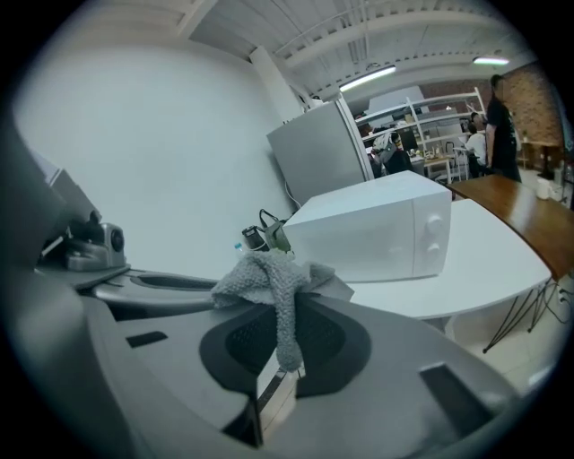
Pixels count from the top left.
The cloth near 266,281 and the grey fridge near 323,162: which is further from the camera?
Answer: grey fridge
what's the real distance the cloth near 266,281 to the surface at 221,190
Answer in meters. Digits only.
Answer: 0.650
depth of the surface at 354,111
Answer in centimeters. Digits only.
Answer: 260.4
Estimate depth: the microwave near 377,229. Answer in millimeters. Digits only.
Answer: 294
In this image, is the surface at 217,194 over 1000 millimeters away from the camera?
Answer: No
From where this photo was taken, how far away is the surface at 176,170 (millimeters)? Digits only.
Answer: 448
